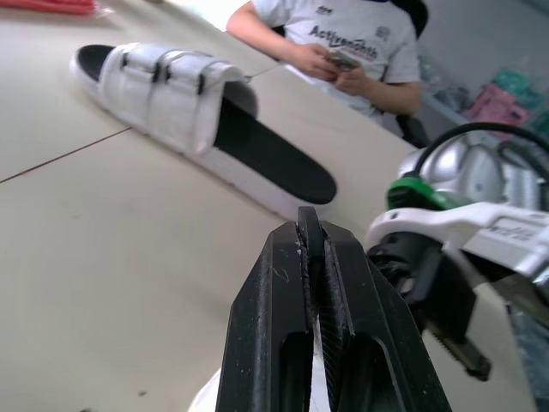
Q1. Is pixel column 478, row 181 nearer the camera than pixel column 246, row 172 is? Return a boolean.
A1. True

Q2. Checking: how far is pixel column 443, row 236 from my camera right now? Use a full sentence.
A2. Pixel column 443, row 236 is at a depth of 0.167 meters.

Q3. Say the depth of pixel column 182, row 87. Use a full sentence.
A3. From where the picture was taken, pixel column 182, row 87 is about 0.260 meters away.

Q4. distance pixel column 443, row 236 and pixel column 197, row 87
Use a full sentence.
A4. Pixel column 197, row 87 lies at a distance from pixel column 443, row 236 of about 0.200 meters.

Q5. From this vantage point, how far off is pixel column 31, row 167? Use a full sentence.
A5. In this image, the depth of pixel column 31, row 167 is roughly 0.213 meters.

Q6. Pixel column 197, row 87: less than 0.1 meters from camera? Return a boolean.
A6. False

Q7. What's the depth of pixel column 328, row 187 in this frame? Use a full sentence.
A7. The distance between the lens and pixel column 328, row 187 is 0.300 meters.

